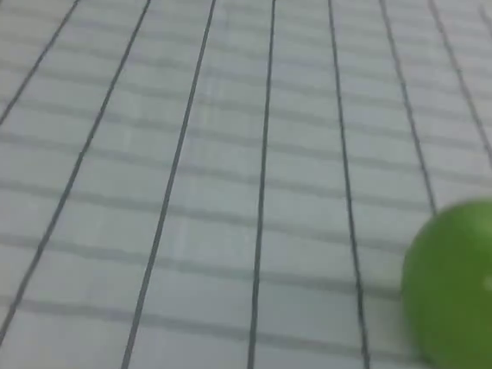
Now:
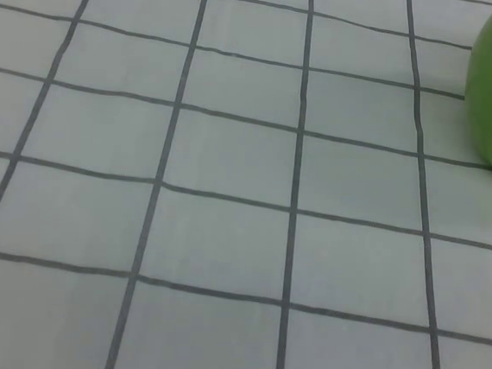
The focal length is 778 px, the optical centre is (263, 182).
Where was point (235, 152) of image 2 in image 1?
[190, 361]
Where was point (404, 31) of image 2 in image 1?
[346, 240]
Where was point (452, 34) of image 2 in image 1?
[390, 240]
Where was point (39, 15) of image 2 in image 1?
[7, 244]
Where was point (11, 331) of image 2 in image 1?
out of view
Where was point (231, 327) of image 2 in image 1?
out of view
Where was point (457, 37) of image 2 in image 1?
[394, 243]
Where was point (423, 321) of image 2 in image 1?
out of view
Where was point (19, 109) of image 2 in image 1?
out of view
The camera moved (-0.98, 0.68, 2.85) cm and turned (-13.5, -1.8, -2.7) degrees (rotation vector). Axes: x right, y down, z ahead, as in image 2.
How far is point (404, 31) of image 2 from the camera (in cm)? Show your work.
Match in image 1: (346, 240)
Lens distortion: small
Without the rotation = (346, 240) rotated by (13.5, 1.8, 2.7) degrees = (373, 60)
Disparity in x = 373 − 404 = -31 px
Pixels from centre = 373 − 263 = 110 px
Depth = (focal length × move right − pixels from centre × move ahead) ÷ disparity = (778 × (-0.98) − 110 × 2.85) ÷ (-31) = (-762.44 − 313.5) ÷ (-31) = -1075.94 ÷ (-31) = 34.7 cm
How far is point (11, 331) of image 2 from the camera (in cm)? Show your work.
Match in image 1: out of view, so can't triangulate
Depth ≈ 22.1 cm
